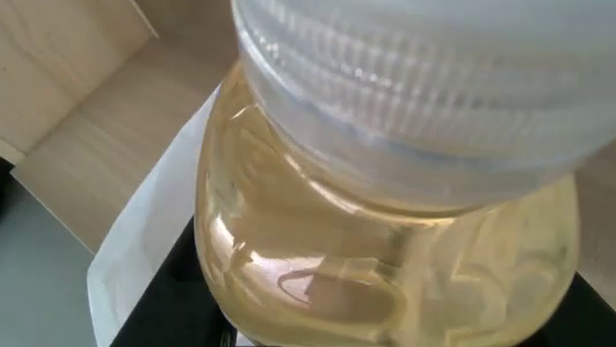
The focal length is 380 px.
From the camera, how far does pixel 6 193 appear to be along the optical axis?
1444 mm

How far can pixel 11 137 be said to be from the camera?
58.3 cm

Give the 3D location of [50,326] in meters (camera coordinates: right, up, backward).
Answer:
(-0.796, -0.474, -1.155)

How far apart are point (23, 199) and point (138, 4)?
1.198 metres

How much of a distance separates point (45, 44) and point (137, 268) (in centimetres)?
43.2

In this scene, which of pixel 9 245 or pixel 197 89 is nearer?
pixel 197 89

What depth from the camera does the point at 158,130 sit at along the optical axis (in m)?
0.581

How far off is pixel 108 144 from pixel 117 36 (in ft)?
0.622

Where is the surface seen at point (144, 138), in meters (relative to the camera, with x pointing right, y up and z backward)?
(-0.248, 0.052, -0.578)

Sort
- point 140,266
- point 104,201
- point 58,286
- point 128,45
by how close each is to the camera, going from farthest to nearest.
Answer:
point 58,286
point 128,45
point 104,201
point 140,266

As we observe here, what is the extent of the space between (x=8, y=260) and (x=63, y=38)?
3.685 feet

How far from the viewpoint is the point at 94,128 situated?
0.625 m

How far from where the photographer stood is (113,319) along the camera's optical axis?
30.4cm

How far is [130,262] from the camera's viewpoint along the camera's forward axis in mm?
331

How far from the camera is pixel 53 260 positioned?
50.65 inches

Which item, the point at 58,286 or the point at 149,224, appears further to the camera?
the point at 58,286

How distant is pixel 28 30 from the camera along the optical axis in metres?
0.548
